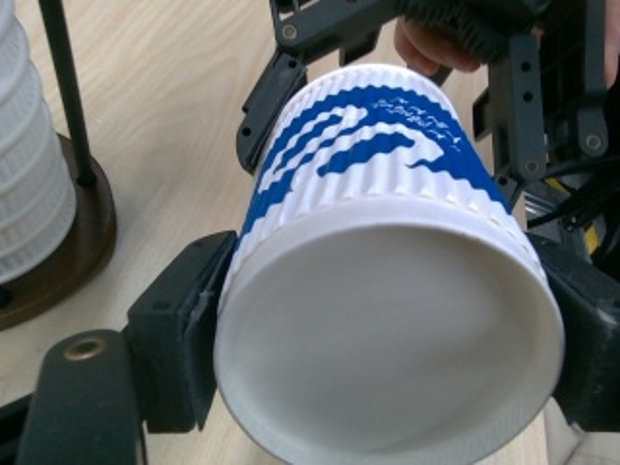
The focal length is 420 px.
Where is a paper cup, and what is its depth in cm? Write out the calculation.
Position in the image: (390, 336)
Opposite edges: (231, 264), (537, 264)
Size in pixels = 537 − 231 = 306 px
True size ≈ 4.9 cm
Distance from the camera = focal length × true size ÷ size in pixels = 420 × 4.9 ÷ 306 = 6.7 cm
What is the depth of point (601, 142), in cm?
13.6
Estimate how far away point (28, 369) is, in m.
0.159
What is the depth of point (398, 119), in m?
0.082
